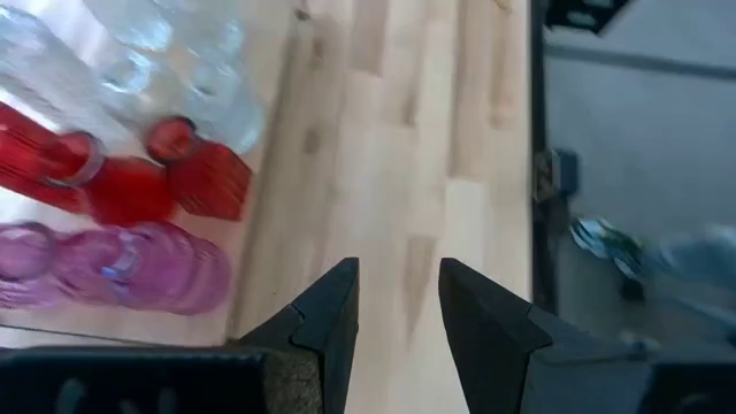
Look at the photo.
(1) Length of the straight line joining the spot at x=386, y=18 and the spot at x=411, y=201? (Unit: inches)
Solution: Around 9.8 in.
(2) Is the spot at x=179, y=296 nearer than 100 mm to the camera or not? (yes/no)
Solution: No.
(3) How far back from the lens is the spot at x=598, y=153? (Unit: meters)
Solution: Around 1.418 m.
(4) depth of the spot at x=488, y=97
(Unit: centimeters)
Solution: Around 45.2 cm.
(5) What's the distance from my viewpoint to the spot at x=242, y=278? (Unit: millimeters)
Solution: Around 376 mm.
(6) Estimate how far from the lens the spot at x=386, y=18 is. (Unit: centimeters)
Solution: Around 47.8 cm.
